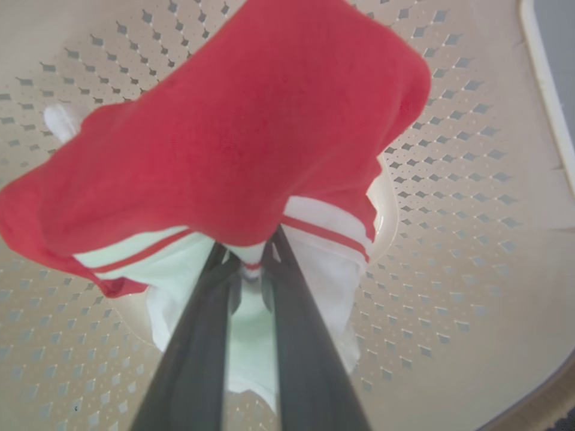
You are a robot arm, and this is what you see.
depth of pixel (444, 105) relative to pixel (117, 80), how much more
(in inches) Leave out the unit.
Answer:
1.5
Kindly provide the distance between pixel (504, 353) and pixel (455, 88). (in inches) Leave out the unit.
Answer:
5.9
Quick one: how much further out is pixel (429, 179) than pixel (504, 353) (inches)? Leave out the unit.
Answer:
3.0
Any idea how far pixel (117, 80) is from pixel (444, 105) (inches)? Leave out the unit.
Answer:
7.9
